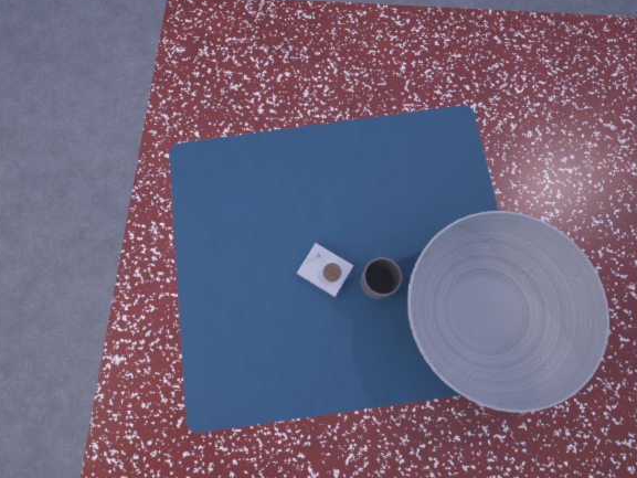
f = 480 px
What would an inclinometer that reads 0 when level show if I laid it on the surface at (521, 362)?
about 36 deg
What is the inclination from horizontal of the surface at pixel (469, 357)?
about 34 deg
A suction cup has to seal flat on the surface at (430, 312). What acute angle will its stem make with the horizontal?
about 52 deg
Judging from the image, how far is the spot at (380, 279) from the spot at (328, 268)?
about 3.1 inches
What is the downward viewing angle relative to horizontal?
about 78 deg
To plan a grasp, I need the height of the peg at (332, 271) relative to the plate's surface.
about 0.4 inches
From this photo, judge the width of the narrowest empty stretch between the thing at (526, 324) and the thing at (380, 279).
about 0.5 inches
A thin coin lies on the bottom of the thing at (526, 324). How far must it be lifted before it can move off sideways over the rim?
about 3.5 inches
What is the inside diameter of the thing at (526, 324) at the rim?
about 9.5 inches
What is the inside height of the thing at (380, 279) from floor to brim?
about 2.2 inches
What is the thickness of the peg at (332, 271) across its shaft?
about 1.0 inches
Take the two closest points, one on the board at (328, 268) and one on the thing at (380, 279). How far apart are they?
about 0.6 inches
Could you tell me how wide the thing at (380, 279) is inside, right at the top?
about 1.8 inches
